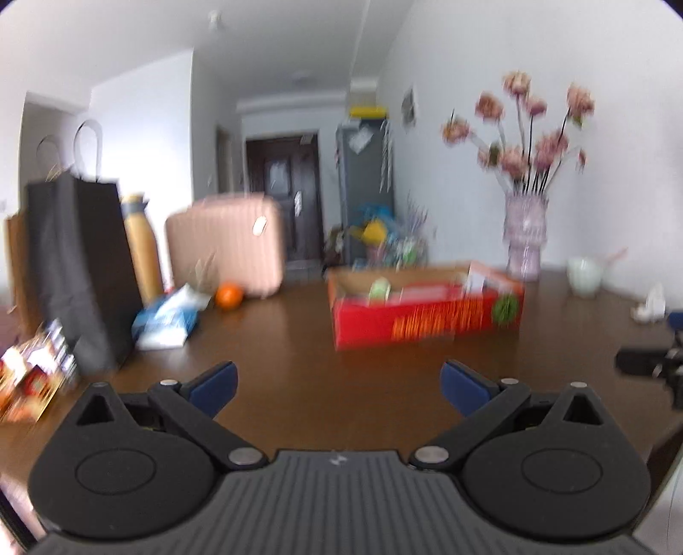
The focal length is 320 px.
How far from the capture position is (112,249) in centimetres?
47.0

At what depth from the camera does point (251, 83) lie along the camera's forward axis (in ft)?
11.385

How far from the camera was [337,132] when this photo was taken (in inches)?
123.19

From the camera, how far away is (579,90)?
491mm

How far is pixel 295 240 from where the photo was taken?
5.074 meters

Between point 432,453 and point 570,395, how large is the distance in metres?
0.051

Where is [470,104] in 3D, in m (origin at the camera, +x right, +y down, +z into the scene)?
(0.667, -0.922, 1.346)

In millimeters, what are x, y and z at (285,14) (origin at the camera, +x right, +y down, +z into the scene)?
(-461, -2302, 1957)

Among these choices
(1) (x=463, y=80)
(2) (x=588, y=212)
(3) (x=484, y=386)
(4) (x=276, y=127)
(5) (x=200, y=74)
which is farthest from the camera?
(4) (x=276, y=127)

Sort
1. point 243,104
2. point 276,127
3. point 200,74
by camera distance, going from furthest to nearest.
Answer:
point 276,127 > point 243,104 > point 200,74

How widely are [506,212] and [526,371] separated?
0.609m

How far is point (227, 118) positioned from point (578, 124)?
4260mm

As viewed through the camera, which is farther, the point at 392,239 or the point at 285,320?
the point at 392,239

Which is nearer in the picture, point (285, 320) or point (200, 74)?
point (285, 320)

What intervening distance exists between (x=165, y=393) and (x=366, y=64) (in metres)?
3.881

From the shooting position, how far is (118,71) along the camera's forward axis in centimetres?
218.0

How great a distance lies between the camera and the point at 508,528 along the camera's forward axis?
0.036 metres

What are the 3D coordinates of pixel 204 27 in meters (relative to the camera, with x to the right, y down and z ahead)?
(-1.190, -2.255, 1.919)

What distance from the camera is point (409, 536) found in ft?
0.123

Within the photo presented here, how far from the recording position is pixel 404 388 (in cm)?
36.0

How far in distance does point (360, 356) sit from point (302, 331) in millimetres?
139

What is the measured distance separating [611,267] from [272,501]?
0.971 metres

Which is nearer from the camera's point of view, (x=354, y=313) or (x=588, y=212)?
(x=354, y=313)
